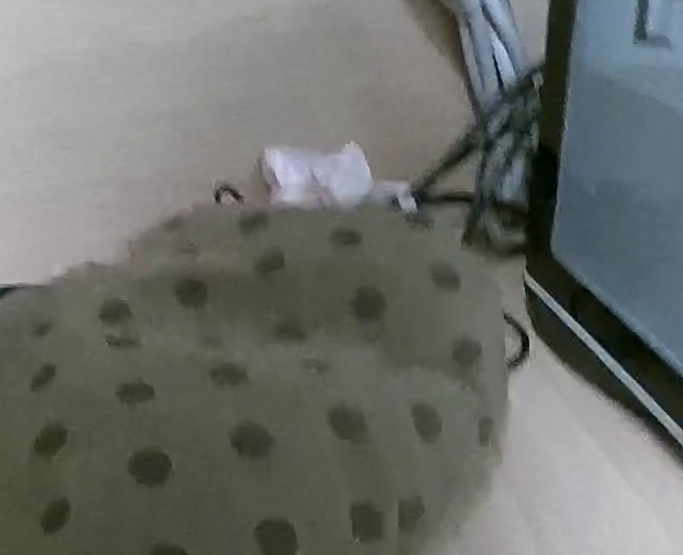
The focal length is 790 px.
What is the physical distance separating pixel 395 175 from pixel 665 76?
0.520 ft

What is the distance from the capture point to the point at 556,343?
0.328 meters

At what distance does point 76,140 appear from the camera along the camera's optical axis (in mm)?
350

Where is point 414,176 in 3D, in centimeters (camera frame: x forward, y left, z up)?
(39.4, -3.5, 5.1)

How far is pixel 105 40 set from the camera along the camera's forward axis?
0.336 meters

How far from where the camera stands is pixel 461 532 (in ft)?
0.777

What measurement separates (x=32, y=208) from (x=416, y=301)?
0.215 m

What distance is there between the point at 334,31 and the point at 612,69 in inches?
5.25

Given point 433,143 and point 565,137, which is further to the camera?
point 433,143

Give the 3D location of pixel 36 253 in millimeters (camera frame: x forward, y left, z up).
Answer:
(365, 147, 16)

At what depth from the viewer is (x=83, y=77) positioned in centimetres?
34.0

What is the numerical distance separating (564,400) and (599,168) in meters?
0.092

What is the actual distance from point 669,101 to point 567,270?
0.299 feet

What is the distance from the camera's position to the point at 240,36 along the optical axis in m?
0.350

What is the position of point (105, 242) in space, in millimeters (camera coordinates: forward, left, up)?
(371, 114, 20)

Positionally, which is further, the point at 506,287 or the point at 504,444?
the point at 506,287

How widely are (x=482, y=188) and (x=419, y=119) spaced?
0.153 feet

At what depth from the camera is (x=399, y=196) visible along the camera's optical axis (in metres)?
0.359

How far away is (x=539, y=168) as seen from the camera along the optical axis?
333 mm

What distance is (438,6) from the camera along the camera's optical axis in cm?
36.3
